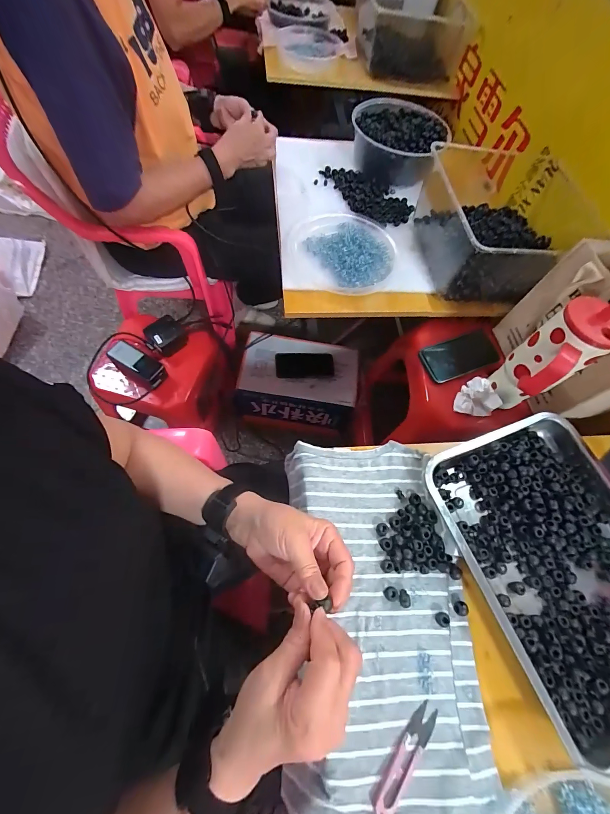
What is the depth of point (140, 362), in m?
0.742
